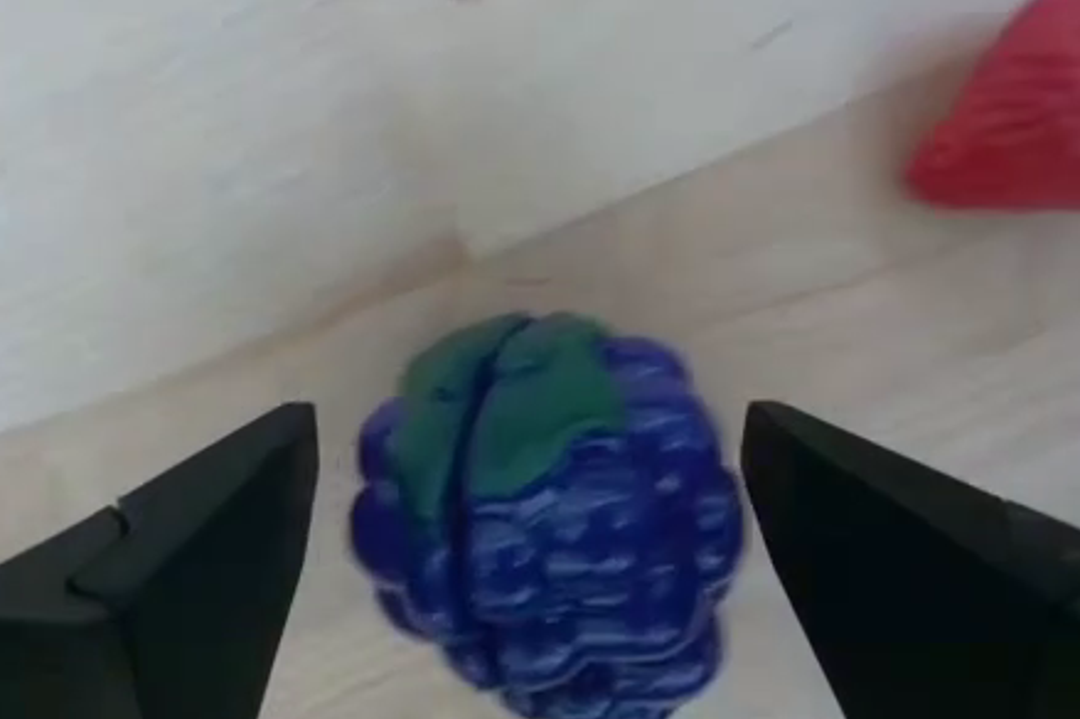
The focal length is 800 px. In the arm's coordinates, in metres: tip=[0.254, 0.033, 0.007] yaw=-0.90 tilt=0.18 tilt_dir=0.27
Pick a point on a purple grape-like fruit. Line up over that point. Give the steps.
Purple grape-like fruit: pixel (557, 533)
Going straight down, the gripper lands at: (537, 446)
Gap right in the image ~ -0.001 m
Gap up in the image ~ -0.002 m
Image right, in the arm's axes = (cos(yaw), sin(yaw)) = (cos(-0.90), sin(-0.90)) = (0.622, -0.783)
Image up, in the arm's axes = (-sin(yaw), cos(yaw)) = (0.783, 0.622)
Move = gap right * image right + gap up * image up = -0.001 * (0.622, -0.783) + (-0.002) * (0.783, 0.622) = (-0.002, 0.000) m
Goal = tip + move = (0.254, 0.033) + (-0.002, 0.000) = (0.252, 0.033) m
Distance to move = sqrt((-0.002)**2 + 0.000**2) = 0.002 m
Lined up to begin with (within 0.02 m)? 0.002 < 0.02, so yes
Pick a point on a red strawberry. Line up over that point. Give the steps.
Red strawberry: pixel (1073, 97)
Going straight down, the gripper lands at: (537, 446)
Gap right in the image ~ 0.063 m
Gap up in the image ~ 0.046 m
Image right, in the arm's axes = (cos(yaw), sin(yaw)) = (cos(-0.90), sin(-0.90)) = (0.622, -0.783)
Image up, in the arm's axes = (-sin(yaw), cos(yaw)) = (0.783, 0.622)
Move = gap right * image right + gap up * image up = 0.063 * (0.622, -0.783) + 0.046 * (0.783, 0.622) = (0.075, -0.021) m
Goal = tip + move = (0.254, 0.033) + (0.075, -0.021) = (0.329, 0.012) m
Distance to move = sqrt(0.075**2 + (-0.021)**2) = 0.078 m
Lined up to begin with (within 0.02 m)? 0.078 >= 0.02, so no
